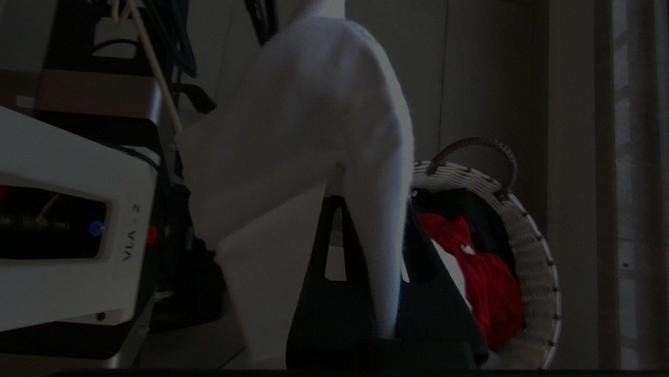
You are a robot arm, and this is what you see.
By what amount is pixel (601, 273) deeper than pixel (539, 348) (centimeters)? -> 10.3
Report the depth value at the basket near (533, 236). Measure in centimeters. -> 53.5
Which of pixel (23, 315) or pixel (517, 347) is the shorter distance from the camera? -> pixel (23, 315)
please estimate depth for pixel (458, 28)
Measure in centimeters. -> 97.4
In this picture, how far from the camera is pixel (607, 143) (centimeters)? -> 63.9
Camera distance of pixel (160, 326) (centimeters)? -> 56.3
